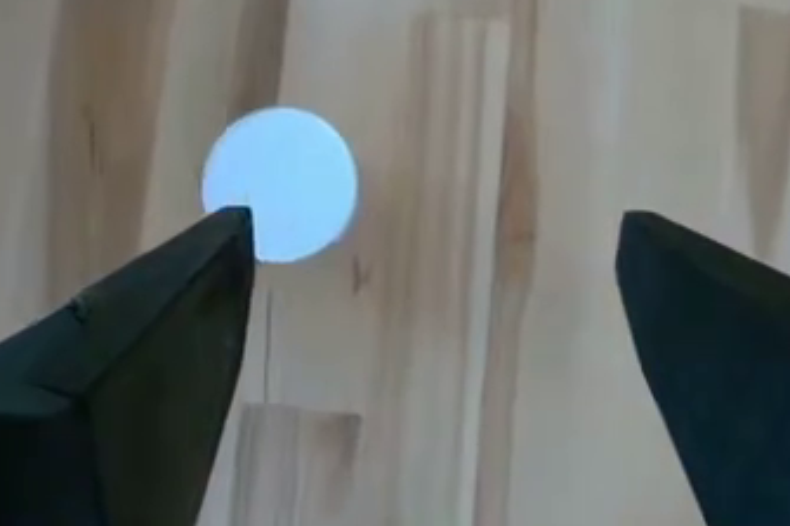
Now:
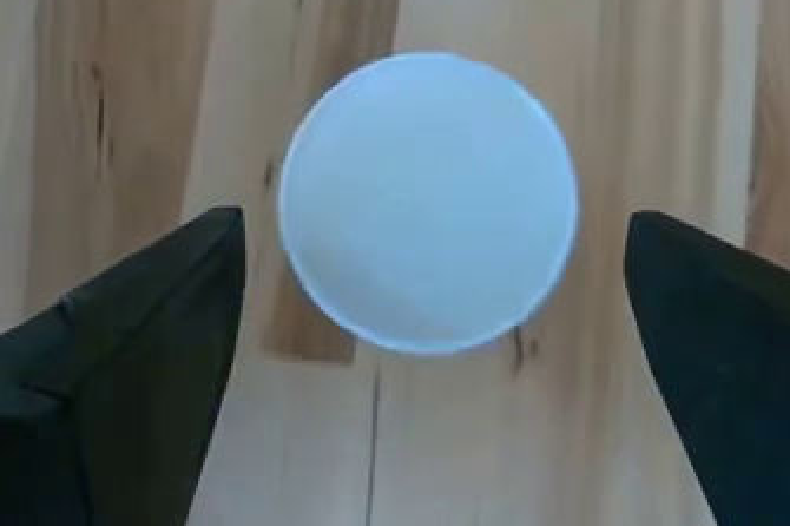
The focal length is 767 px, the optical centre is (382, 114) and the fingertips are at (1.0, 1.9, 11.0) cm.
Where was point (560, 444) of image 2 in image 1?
[382, 335]
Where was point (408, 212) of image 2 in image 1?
[271, 190]
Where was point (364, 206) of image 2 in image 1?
[248, 187]
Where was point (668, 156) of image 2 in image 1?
[450, 157]
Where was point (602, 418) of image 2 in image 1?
[408, 320]
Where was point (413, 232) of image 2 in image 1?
[274, 199]
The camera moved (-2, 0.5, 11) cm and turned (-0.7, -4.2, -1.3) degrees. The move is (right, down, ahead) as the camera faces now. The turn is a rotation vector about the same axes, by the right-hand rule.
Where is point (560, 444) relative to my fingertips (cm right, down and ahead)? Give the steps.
Same point in image 1: (382, 335)
Lens distortion: small
With the camera's turn undone = (382, 335) rotated by (0.7, 4.2, 1.3) degrees = (433, 326)
Shift in x = 433 - 560 = -127 px
Pixels from centre = 433 - 382 = 51 px
Depth = (focal length * move right - pixels from centre * move ahead) / shift = (767 * (-2) - 51 * 11) / (-127) = (-1534 - 561) / (-127) = -2095 / (-127) = 16.5 cm
Right of the camera = (x - centre x) * depth / focal length = (560 - 382) * 16.5 / 767 = 3.8 cm
Down from the camera = (y - centre y) * depth / focal length = (444 - 114) * 16.5 / 767 = 7.1 cm
From the fingertips = (right, down, depth) - fingertips = (3.8, 7.1, 16.5) - (1.0, 1.9, 11.0) = (2.8, 5.2, 5.5) cm
Would the fingertips close on that exact spot? no
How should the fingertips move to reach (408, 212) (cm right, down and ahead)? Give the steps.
Same point in image 1: (271, 190)
Lens distortion: small
With the camera's turn undone = (271, 190) rotated by (0.7, 4.2, 1.3) degrees = (326, 178)
Shift in x = 326 - 408 = -82 px
Pixels from centre = 326 - 382 = -56 px
Depth = (focal length * move right - pixels from centre * move ahead) / shift = (767 * (-2) - (-56) * 11) / (-82) = (-1534 - (-616)) / (-82) = -918 / (-82) = 11.2 cm
Right of the camera = (x - centre x) * depth / focal length = (408 - 382) * 11.2 / 767 = 0.4 cm
Down from the camera = (y - centre y) * depth / focal length = (212 - 114) * 11.2 / 767 = 1.4 cm
From the fingertips = (right, down, depth) - fingertips = (0.4, 1.4, 11.2) - (1.0, 1.9, 11.0) = (-0.6, -0.5, 0.2) cm
Would the fingertips close on that exact spot? yes
